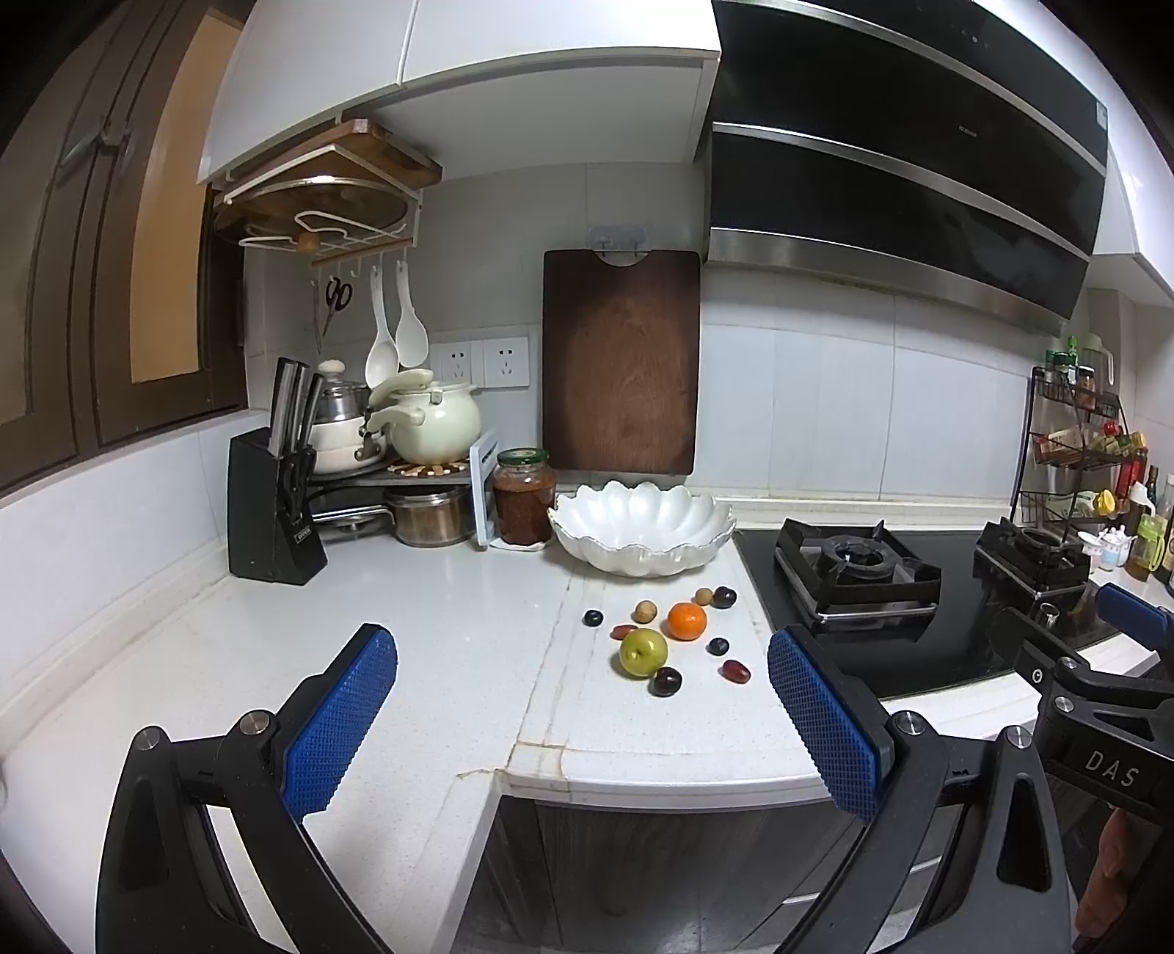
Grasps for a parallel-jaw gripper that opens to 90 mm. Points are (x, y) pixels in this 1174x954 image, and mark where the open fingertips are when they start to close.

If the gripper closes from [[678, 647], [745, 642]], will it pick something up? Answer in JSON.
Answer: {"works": false, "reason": "misses"}

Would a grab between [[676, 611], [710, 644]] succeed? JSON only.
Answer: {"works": true}

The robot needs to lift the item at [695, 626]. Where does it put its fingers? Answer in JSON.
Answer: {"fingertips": [[653, 622], [721, 633]]}

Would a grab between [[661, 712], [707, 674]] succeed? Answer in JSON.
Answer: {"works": false, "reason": "slips"}

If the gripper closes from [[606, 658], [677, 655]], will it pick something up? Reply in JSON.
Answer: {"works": true}

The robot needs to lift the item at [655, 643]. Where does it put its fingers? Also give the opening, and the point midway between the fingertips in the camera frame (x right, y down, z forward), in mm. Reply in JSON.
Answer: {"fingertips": [[610, 676], [678, 653]], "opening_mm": 77, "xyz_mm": [62, 163, 419]}

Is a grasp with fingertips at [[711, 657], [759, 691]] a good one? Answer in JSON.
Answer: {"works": true}

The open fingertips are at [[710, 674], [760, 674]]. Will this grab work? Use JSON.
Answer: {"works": true}

